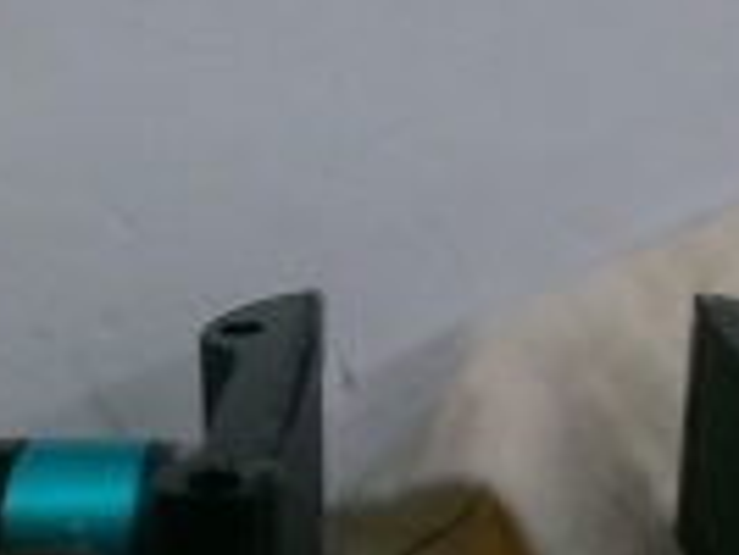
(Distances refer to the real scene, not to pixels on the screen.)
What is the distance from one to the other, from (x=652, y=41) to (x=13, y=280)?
3.35 inches

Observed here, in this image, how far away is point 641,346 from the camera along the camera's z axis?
0.383 ft

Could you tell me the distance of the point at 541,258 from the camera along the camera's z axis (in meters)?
0.13

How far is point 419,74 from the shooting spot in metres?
0.14

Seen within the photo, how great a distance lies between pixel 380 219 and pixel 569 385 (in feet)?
0.11

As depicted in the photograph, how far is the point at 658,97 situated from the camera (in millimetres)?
150

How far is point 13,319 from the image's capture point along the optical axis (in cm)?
11.6

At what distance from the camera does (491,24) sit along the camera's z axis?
150mm

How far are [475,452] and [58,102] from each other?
0.201 feet

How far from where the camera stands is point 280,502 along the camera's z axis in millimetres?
72

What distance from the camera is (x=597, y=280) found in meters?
0.13

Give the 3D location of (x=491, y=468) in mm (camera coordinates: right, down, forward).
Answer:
(10, 16, 99)

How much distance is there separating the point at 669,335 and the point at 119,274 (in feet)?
0.18

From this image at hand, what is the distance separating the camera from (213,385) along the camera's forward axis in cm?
8.9

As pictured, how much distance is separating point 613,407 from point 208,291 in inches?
1.66

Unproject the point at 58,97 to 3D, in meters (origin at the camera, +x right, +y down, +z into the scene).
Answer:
(-0.033, -0.019, 0.130)

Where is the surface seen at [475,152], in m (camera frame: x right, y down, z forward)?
(0.012, -0.014, 0.139)

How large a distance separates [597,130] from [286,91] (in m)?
0.04
